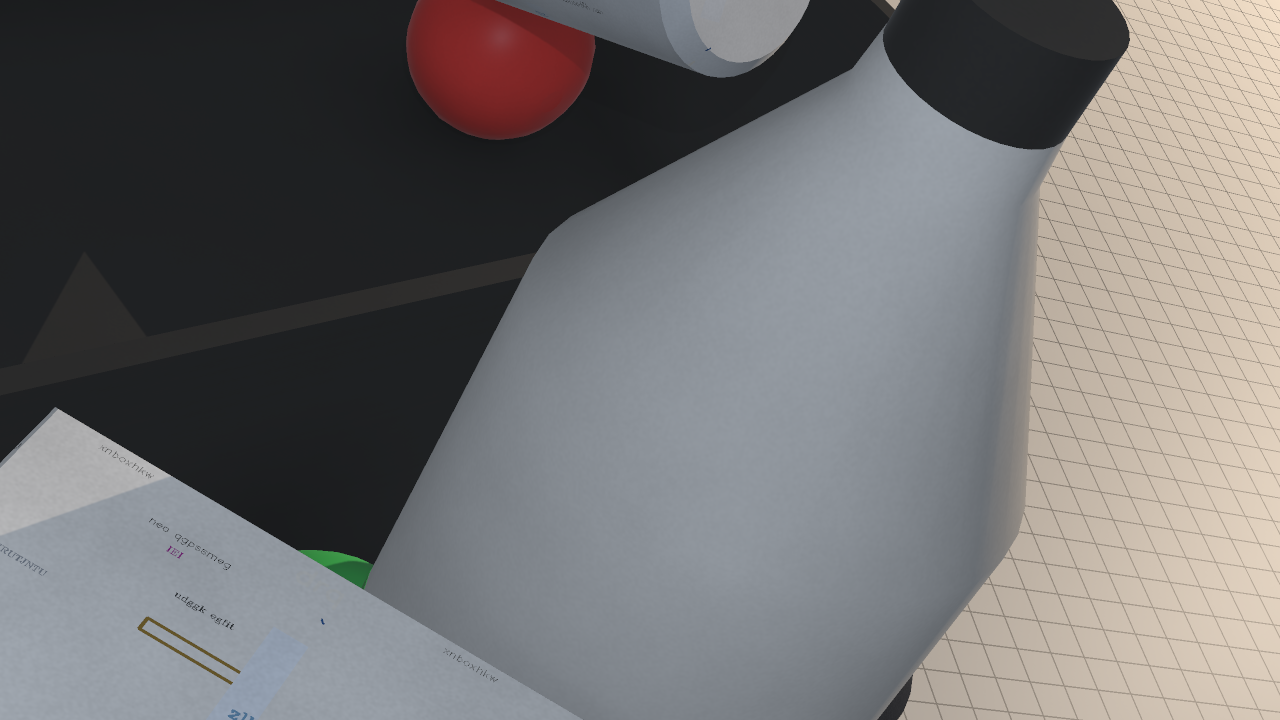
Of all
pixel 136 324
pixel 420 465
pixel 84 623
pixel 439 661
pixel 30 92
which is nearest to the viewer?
pixel 84 623

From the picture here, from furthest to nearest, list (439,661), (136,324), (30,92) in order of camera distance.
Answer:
(30,92)
(136,324)
(439,661)

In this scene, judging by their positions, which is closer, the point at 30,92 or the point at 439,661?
the point at 439,661

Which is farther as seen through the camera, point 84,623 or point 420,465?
point 420,465

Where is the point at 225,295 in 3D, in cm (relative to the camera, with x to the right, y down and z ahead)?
(-12.4, -1.9, 66.2)

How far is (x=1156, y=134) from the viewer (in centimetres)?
100.6

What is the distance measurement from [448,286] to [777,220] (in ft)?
0.705

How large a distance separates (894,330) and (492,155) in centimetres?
47.5

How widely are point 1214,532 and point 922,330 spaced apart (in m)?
0.518

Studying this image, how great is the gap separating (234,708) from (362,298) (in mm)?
205

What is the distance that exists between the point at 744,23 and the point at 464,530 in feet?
1.073

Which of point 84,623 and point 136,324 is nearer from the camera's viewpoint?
point 84,623

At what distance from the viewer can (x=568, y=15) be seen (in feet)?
2.192

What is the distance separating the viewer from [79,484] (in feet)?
1.058

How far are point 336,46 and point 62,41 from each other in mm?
102

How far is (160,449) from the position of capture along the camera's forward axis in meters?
0.486

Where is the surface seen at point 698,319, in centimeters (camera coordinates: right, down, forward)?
(0.8, -0.6, 31.4)

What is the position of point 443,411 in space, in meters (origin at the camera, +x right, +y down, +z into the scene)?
(-0.050, 0.013, 0.556)

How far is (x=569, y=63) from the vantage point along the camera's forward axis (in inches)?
29.30

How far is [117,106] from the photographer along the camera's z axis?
2.311 feet

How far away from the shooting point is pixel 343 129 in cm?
74.6

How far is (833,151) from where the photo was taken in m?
0.310

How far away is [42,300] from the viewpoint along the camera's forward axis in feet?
2.060
